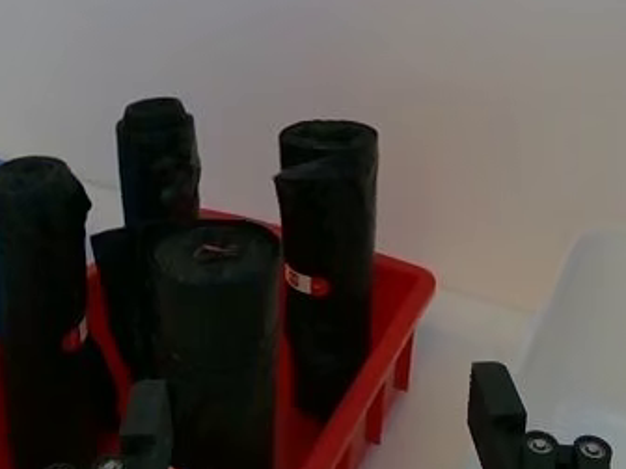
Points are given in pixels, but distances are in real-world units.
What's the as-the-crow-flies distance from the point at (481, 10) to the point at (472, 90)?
5.1 centimeters
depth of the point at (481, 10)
43.4 centimeters
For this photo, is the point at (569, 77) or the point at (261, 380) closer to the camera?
the point at (261, 380)
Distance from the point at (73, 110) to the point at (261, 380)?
43.5 centimeters
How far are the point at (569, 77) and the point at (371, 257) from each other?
17.2 centimeters
